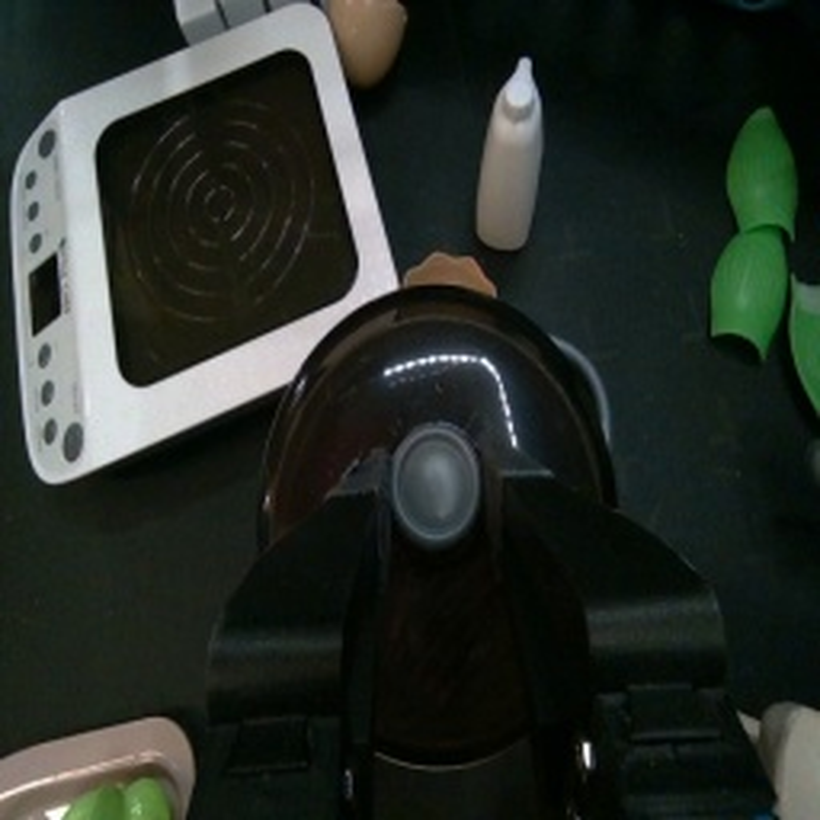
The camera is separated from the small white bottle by 20.5 cm.
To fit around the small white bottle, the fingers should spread 2.3 cm.
